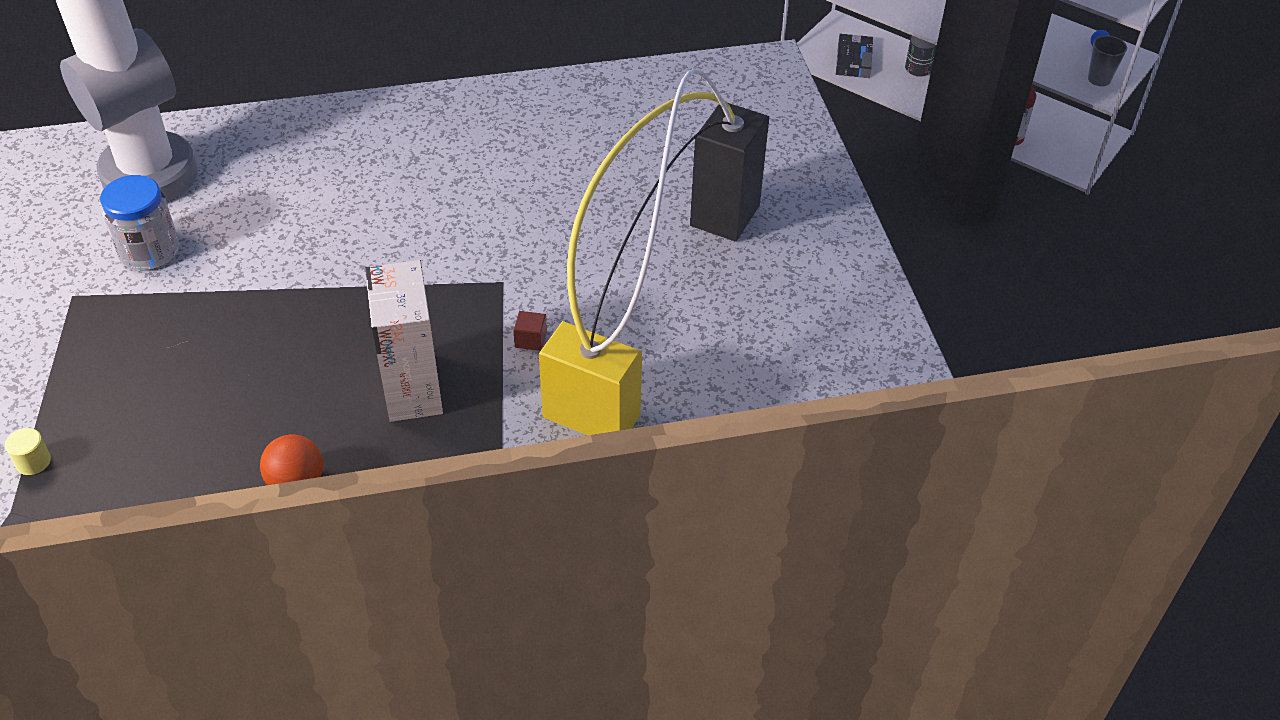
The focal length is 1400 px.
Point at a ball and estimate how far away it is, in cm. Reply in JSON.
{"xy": [290, 460], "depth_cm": 149.2}
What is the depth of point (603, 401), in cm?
153.8
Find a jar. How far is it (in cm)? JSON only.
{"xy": [139, 222], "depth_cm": 170.1}
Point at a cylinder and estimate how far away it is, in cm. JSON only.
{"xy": [28, 451], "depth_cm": 152.4}
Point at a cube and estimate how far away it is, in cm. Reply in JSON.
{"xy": [530, 330], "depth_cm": 166.1}
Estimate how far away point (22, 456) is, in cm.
152.4
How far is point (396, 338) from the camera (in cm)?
150.6
